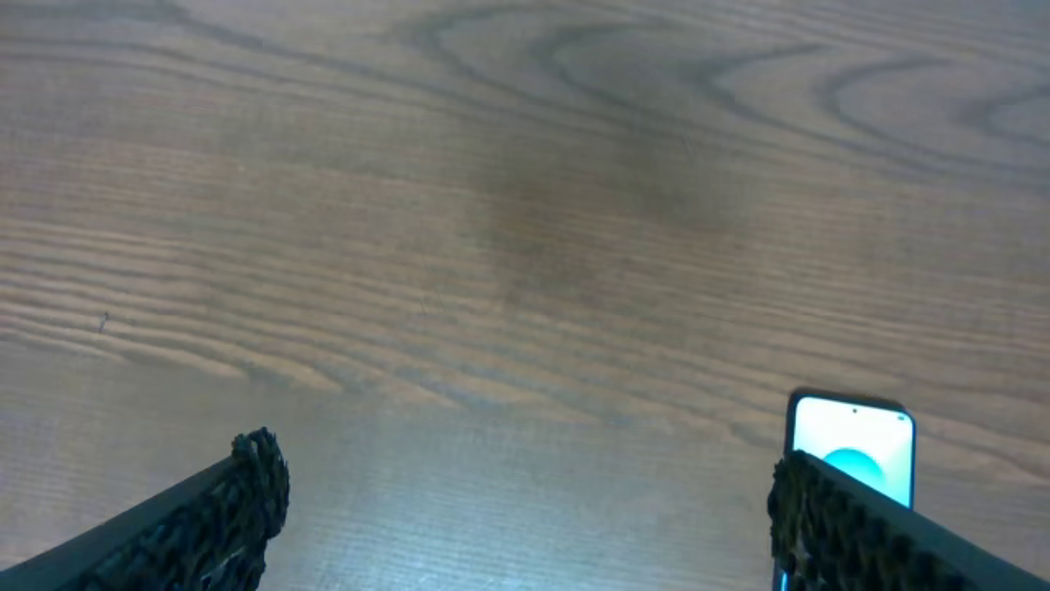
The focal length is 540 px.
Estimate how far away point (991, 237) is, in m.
0.357
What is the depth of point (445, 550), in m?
0.314
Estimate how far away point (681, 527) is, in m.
0.319
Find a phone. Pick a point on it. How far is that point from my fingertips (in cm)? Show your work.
Where the fingertips would meet: pixel (523, 485), depth ≈ 9.5 cm
Phone: pixel (847, 427), depth ≈ 32.1 cm
Forward = object depth - fingertip depth = 32.1 - 9.5 = 22.6 cm
Right of the fingertips ≈ 19.5 cm
Down from the fingertips ≈ 4.6 cm
Straight-line distance = √(forward² + right² + down²) = √(22.6² + 19.5² + 4.6²) = 30.2 cm
